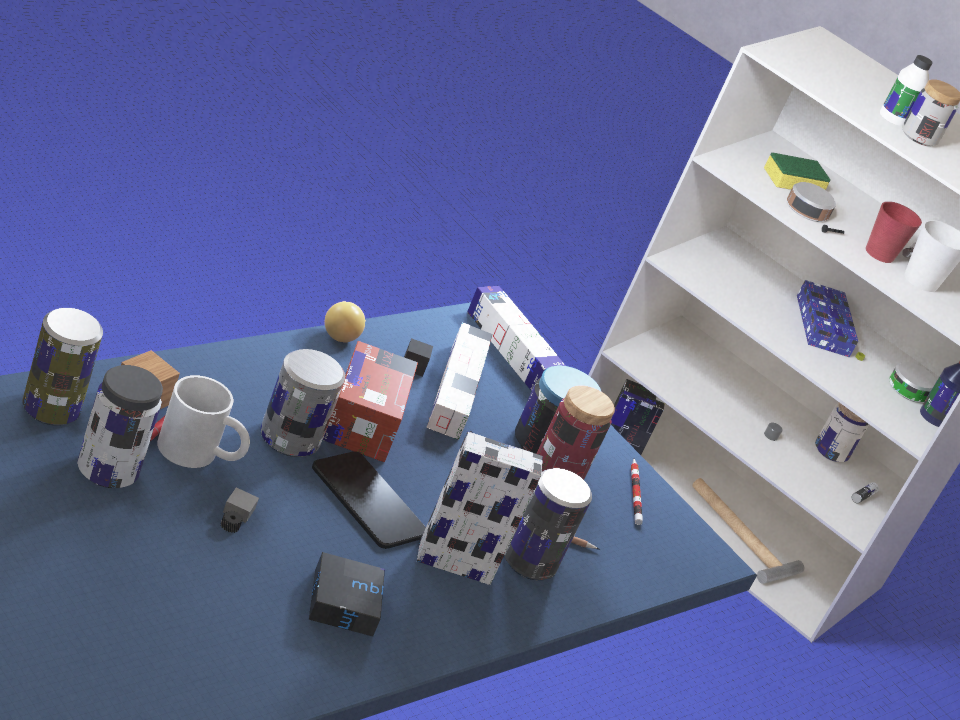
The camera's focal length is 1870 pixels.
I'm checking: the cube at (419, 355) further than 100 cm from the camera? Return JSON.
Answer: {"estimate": true}
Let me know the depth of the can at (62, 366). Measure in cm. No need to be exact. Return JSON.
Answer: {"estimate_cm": 204}
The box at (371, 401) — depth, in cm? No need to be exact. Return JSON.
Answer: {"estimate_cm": 222}
